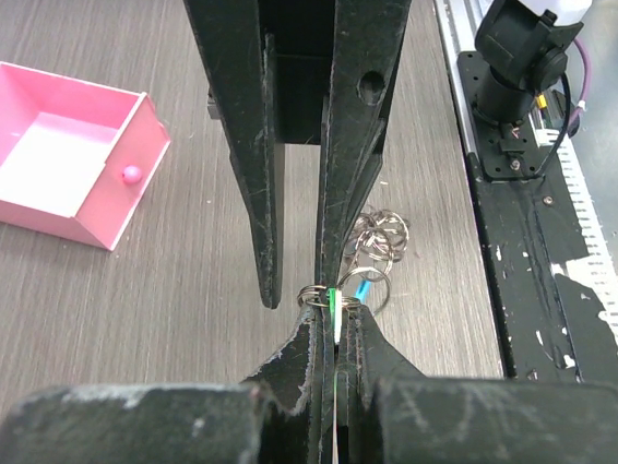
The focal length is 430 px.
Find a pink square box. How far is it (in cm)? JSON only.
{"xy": [83, 144], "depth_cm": 48.6}
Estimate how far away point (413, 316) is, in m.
0.422
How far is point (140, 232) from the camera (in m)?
0.449
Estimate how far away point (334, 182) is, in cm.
14.0
